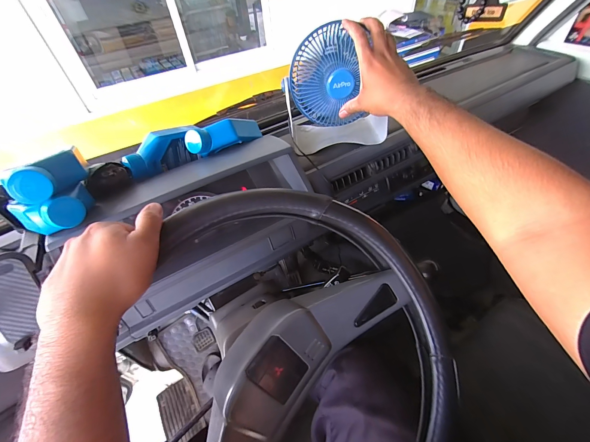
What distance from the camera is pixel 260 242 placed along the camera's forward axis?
1.801 ft

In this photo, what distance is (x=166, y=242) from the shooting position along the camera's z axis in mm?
280

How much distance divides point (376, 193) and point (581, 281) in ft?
1.53

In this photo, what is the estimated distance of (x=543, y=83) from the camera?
703 millimetres

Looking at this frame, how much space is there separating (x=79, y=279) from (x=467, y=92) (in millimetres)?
1312

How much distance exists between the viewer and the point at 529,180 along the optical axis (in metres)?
0.24

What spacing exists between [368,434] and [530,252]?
0.35m

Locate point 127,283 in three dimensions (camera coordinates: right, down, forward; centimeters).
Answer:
(-14.1, 5.3, 23.0)

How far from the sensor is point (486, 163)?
273 mm

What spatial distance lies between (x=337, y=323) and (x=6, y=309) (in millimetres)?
401

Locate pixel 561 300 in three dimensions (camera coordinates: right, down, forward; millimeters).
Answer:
(196, 58, 202)

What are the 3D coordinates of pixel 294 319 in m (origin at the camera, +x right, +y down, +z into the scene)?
(0.000, 0.115, 0.318)

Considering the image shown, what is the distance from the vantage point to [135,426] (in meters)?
0.96

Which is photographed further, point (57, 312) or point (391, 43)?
point (391, 43)

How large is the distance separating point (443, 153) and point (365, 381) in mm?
377

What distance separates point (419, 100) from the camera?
0.36 m

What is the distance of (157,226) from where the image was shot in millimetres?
270

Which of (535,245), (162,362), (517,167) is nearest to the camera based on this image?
(535,245)

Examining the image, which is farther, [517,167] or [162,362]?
[162,362]

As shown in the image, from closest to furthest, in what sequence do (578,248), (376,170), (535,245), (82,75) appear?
(578,248) < (535,245) < (376,170) < (82,75)

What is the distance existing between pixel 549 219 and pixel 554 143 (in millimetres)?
975

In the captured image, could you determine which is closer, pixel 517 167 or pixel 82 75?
pixel 517 167

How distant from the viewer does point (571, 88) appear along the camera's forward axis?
79.9cm
